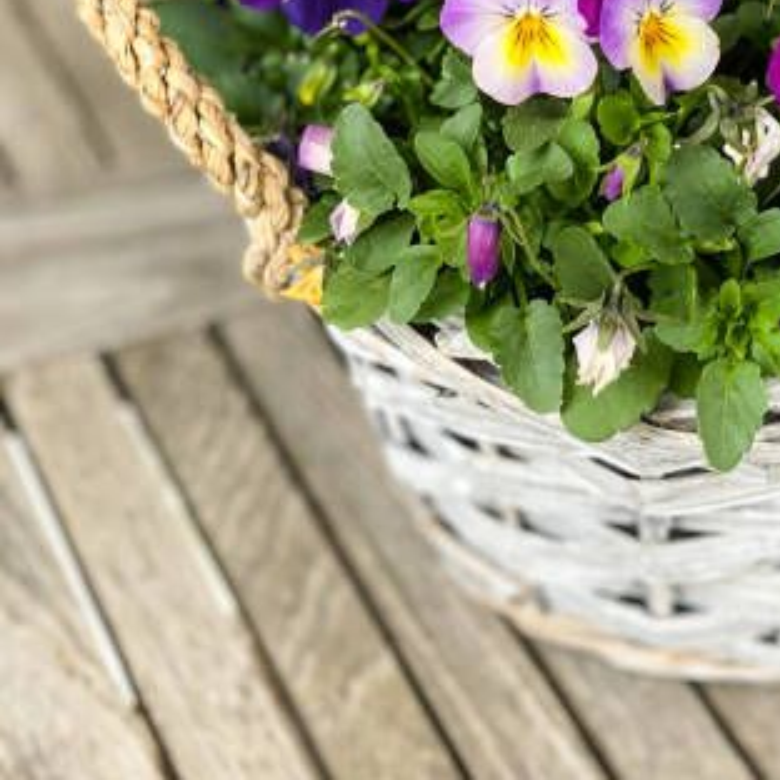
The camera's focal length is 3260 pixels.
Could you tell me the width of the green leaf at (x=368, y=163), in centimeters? Somewhere near 1.7 cm.
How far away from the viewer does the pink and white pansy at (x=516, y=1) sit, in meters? Roughly 0.807 m.
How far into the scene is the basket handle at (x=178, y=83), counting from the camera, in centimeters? Close to 83.3 cm.
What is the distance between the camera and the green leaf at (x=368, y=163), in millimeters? It's roughly 832 mm from the lens.
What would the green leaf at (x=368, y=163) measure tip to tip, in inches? Somewhere around 1.1 in.
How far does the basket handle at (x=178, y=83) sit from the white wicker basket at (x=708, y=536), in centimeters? Roughly 19.6 cm in a straight line.
